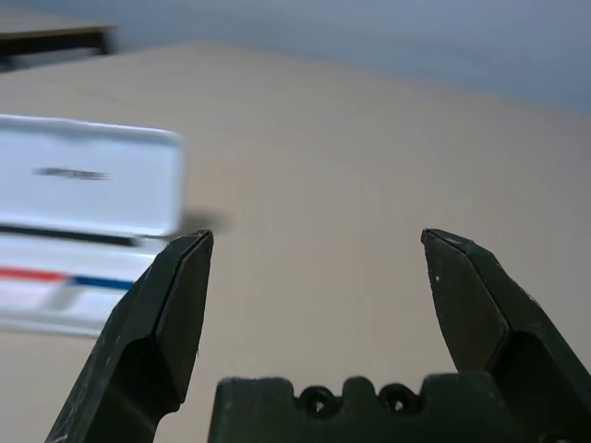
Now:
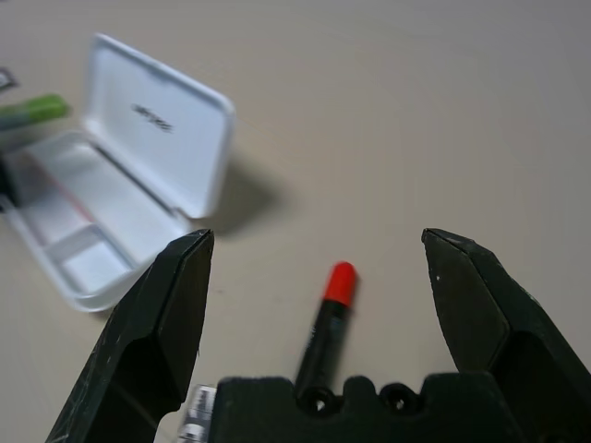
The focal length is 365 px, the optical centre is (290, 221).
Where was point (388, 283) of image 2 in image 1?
hidden
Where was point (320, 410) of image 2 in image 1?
on the gripper
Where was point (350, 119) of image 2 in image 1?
[228, 218]
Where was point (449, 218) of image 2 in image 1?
[342, 312]
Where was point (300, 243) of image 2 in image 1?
hidden
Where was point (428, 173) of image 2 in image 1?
[313, 266]
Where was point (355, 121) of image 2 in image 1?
[233, 219]
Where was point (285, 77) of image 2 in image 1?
hidden
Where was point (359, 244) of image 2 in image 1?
[253, 357]
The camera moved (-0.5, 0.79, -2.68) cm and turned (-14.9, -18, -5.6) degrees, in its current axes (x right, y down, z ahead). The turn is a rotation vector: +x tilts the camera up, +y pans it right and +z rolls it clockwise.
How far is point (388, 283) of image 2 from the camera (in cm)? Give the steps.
In image 1: hidden, so can't triangulate
Depth ~ 23.6 cm
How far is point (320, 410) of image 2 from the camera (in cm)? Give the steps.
In image 1: it moves with the camera, so can't triangulate
Depth ~ 6.1 cm
